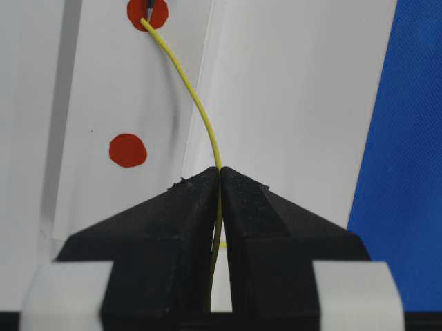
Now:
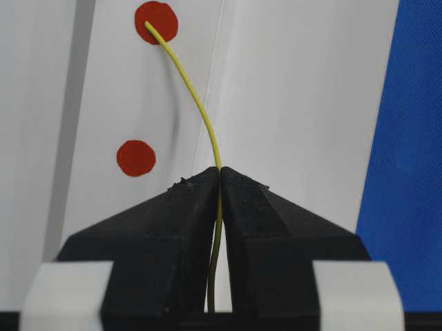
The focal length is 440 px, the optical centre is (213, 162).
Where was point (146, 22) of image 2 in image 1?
out of view
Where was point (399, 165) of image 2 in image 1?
[418, 39]
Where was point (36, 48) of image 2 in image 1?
out of view
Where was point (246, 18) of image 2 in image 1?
out of view
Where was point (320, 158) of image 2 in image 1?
[338, 27]
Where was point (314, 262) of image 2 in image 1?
on the gripper
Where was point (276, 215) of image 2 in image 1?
on the gripper
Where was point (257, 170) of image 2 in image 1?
[272, 38]
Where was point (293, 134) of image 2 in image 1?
out of view
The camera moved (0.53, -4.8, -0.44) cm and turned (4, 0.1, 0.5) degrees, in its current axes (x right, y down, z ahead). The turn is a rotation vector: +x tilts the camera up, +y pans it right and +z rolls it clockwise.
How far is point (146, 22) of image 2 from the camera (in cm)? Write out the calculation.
Match in image 1: out of view, so can't triangulate
Depth by eye ≈ 18.3 cm
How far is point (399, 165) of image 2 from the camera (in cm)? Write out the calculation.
Match in image 1: (418, 39)
Lens distortion: small
Corrected for the turn = (418, 39) rotated by (-4, -0.1, -0.5) degrees = (413, 70)
Parallax in y = 70 - 165 = -95 px
Pixels from centre = 70 - 162 = -92 px
Depth = (focal length · move down - pixels from centre · move ahead) / parallax = (440 · (-4.8) - (-92) · (-0.44)) / (-95) = (-2112 - 40.48) / (-95) = -2152.48 / (-95) = 22.7 cm
